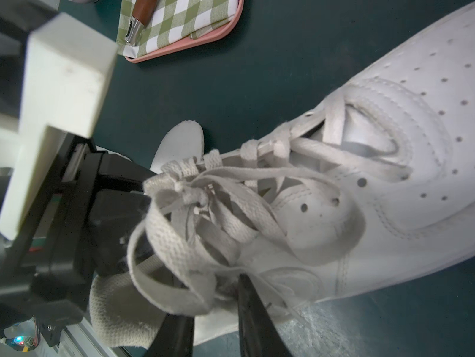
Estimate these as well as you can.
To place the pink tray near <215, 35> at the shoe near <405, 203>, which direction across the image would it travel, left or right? Right.
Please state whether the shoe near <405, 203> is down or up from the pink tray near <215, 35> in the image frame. Down.
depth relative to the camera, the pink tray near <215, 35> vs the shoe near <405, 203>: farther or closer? Farther.
